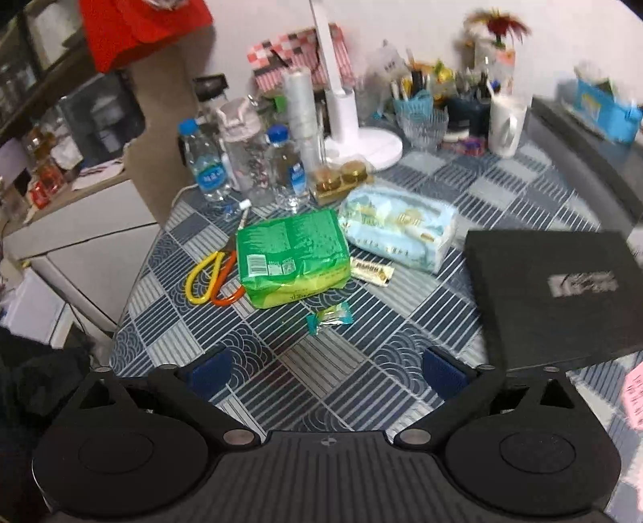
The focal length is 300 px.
The distance from the camera to the surface at (429,156) is 0.560 metres.
Of the two, the surface at (119,185) and the surface at (152,492), the farther is the surface at (119,185).
The photo places the surface at (293,219) at a depth of 0.393 metres.
